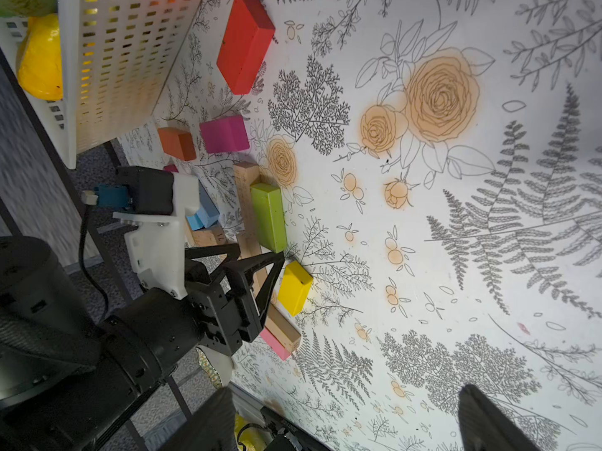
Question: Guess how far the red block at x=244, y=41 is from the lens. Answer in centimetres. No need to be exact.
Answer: ~20 centimeters.

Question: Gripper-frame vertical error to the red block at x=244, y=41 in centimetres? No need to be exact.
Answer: 12 centimeters up.

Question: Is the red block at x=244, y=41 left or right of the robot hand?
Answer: Left.

